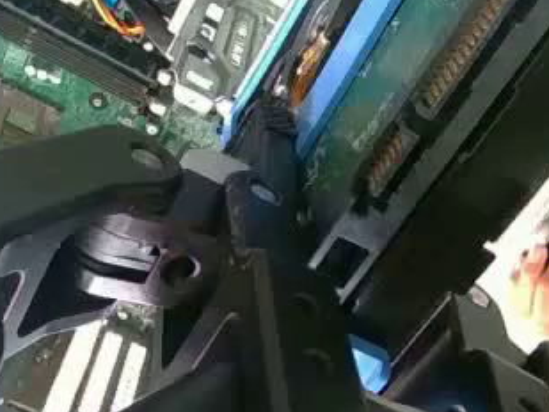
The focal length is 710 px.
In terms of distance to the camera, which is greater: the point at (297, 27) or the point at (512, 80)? the point at (297, 27)
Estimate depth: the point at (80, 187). about 9.5 centimetres
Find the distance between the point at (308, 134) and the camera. about 14.7 centimetres
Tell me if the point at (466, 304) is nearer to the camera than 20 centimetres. yes
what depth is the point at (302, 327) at about 8.5 centimetres
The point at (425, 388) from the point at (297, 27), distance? about 11.1 centimetres
